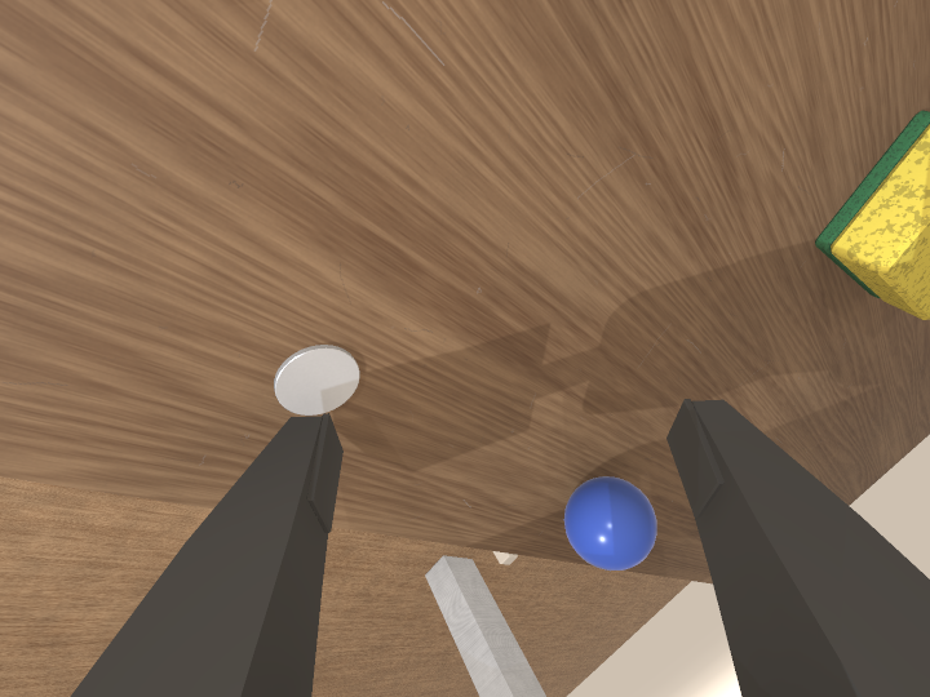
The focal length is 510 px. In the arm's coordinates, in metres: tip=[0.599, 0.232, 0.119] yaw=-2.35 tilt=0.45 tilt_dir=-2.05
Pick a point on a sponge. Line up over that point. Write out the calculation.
Sponge: pixel (889, 225)
Going straight down, the gripper lands at: (456, 360)
Error right in the picture ≈ 0.171 m
Error up in the picture ≈ 0.012 m
Picture right, in the arm's axes = (cos(yaw), sin(yaw)) = (cos(-2.35), sin(-2.35)) = (-0.703, -0.711)
Picture up, in the arm's axes = (-sin(yaw), cos(yaw)) = (0.711, -0.703)
Move = error right × picture right + error up × picture up = 0.171 × (-0.703, -0.711) + 0.012 × (0.711, -0.703) = (-0.112, -0.130) m
Target = tip + move = (0.599, 0.232) + (-0.112, -0.130) = (0.487, 0.102) m
Distance to move = √((-0.112)² + (-0.130)²) = 0.172 m
Lined up already (within 0.02 m)? 0.172 ≥ 0.02, so no
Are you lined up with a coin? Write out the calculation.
Coin: pixel (317, 380)
Going straight down, the gripper lands at: (456, 360)
Error right in the picture ≈ -0.041 m
Error up in the picture ≈ 0.012 m, ignoring height (the point only appears below the landing spot because of the viewpoint)
Picture right, in the arm's axes = (cos(yaw), sin(yaw)) = (cos(-2.35), sin(-2.35)) = (-0.703, -0.711)
Picture up, in the arm's axes = (-sin(yaw), cos(yaw)) = (0.711, -0.703)
Move = error right × picture right + error up × picture up = -0.041 × (-0.703, -0.711) + 0.012 × (0.711, -0.703) = (0.037, 0.021) m
Target = tip + move = (0.599, 0.232) + (0.037, 0.021) = (0.636, 0.253) m
Distance to move = √(0.037² + 0.021²) = 0.043 m
Lined up (within 0.02 m)? 0.043 ≥ 0.02, so no
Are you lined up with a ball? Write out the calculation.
Ball: pixel (610, 523)
Going straight down, the gripper lands at: (456, 360)
Error right in the picture ≈ 0.053 m
Error up in the picture ≈ -0.089 m
Picture right, in the arm's axes = (cos(yaw), sin(yaw)) = (cos(-2.35), sin(-2.35)) = (-0.703, -0.711)
Picture up, in the arm's axes = (-sin(yaw), cos(yaw)) = (0.711, -0.703)
Move = error right × picture right + error up × picture up = 0.053 × (-0.703, -0.711) + (-0.089) × (0.711, -0.703) = (-0.101, 0.025) m
Target = tip + move = (0.599, 0.232) + (-0.101, 0.025) = (0.498, 0.257) m
Distance to move = √((-0.101)² + 0.025²) = 0.104 m
Lined up (within 0.02 m)? 0.104 ≥ 0.02, so no
